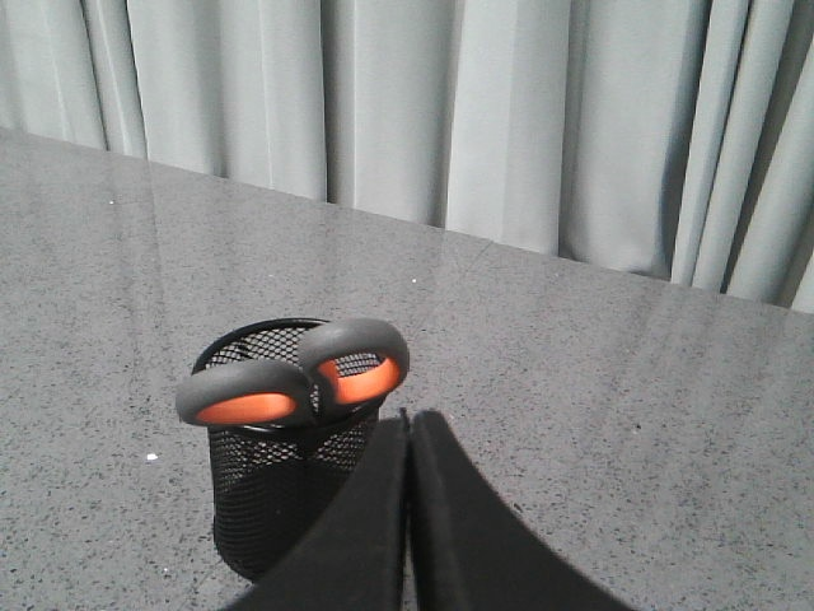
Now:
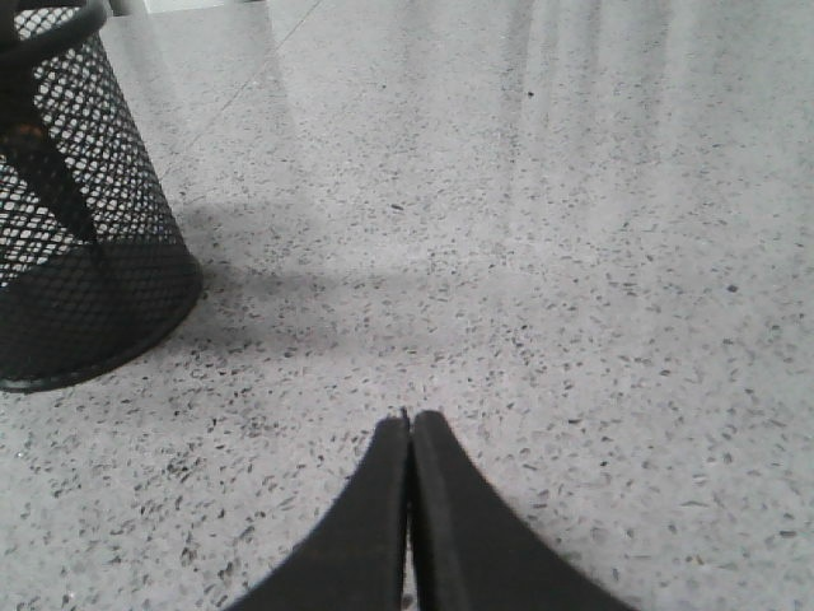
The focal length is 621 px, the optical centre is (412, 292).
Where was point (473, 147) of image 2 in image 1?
[584, 467]
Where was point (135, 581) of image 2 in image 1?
out of view
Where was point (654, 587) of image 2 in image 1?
out of view
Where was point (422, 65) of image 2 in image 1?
[559, 357]
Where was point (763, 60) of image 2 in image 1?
out of view
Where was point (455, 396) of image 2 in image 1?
out of view
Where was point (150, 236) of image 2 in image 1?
hidden
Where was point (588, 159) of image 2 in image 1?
[670, 520]
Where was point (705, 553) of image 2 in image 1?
out of view
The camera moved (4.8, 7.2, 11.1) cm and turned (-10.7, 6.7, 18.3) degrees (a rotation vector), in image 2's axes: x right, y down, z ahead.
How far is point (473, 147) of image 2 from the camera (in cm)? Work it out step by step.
Match in image 1: (584, 467)
Lens distortion: small
Corrected for the turn = (584, 467) rotated by (10.7, -6.7, -18.3) degrees = (531, 298)
Disparity in y = 298 - 147 = 151 px
Pixels from centre = 298 - 292 = 6 px
Depth = (focal length * move down - pixels from centre * move ahead) / disparity = (621 * 7.2 - 6 * 11.1) / 151 = (4471.2 - 66.6) / 151 = 4404.6 / 151 = 29.2 cm
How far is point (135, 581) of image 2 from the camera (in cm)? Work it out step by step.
Match in image 1: out of view, so can't triangulate
Estimated depth: about 14.3 cm
